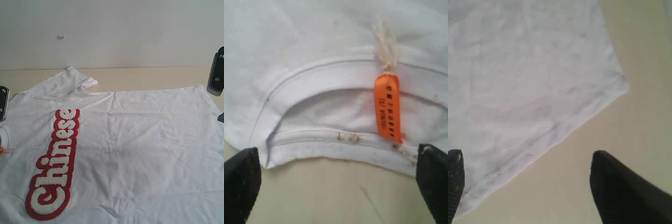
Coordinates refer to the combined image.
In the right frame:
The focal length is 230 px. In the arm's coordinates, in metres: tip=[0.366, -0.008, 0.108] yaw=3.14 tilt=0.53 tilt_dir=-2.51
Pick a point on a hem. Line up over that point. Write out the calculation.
Hem: pixel (533, 156)
Spot straight below the gripper: (470, 126)
Error right in the image: about 0.076 m
Error up in the image: about -0.040 m
Image right, in the arm's axes = (cos(yaw), sin(yaw)) = (cos(3.14), sin(3.14)) = (-1.000, 0.002)
Image up, in the arm's axes = (-sin(yaw), cos(yaw)) = (-0.002, -1.000)
Move = error right * image right + error up * image up = 0.076 * (-1.000, 0.002) + (-0.040) * (-0.002, -1.000) = (-0.076, 0.040) m
Goal = tip + move = (0.366, -0.008) + (-0.076, 0.040) = (0.290, 0.032) m
Length of the move = sqrt((-0.076)^2 + 0.040^2) = 0.086 m
Lined up before the move (within 0.02 m)? 0.086 >= 0.02, so no
